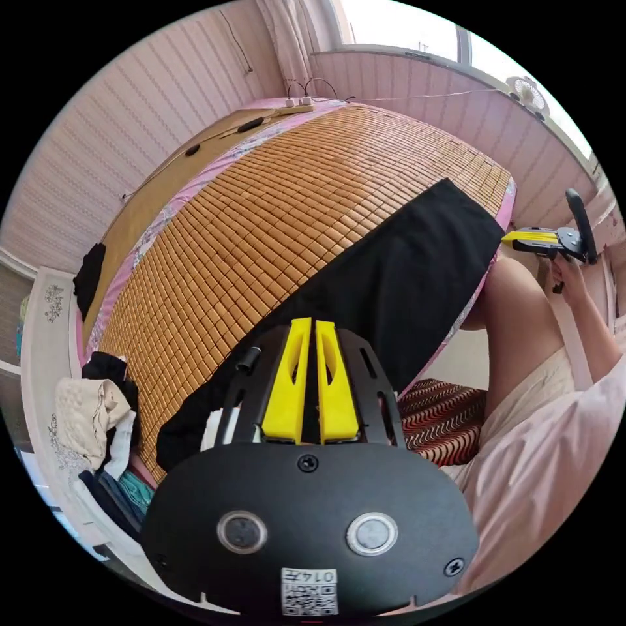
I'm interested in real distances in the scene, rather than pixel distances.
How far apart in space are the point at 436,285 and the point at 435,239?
123mm

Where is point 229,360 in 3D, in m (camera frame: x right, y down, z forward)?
(-0.190, 0.091, 0.380)

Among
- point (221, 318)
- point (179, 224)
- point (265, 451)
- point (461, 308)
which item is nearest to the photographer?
point (265, 451)

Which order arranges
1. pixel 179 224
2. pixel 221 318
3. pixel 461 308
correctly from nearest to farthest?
1. pixel 461 308
2. pixel 221 318
3. pixel 179 224

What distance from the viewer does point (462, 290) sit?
0.336m

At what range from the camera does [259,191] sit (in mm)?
505

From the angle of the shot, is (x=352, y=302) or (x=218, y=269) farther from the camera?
(x=218, y=269)

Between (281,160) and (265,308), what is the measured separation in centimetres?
59.6

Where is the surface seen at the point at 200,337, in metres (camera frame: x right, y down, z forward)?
(-0.302, 0.046, 0.431)

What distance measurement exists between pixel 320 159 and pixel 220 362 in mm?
718

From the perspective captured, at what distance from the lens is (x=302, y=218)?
44.8cm

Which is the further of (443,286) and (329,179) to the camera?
(329,179)

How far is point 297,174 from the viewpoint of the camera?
1.638ft

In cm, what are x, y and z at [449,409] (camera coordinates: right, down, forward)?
(39.8, 26.5, 41.8)

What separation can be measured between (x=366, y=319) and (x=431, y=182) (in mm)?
512

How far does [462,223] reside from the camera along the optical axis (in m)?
0.360

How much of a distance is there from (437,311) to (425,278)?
2.95 inches

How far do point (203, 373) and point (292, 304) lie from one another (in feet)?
0.944

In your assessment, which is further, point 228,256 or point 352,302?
point 228,256

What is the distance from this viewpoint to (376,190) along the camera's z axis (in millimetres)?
428

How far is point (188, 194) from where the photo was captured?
60.2 cm

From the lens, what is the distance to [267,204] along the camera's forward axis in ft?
1.587

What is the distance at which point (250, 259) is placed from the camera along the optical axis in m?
0.454
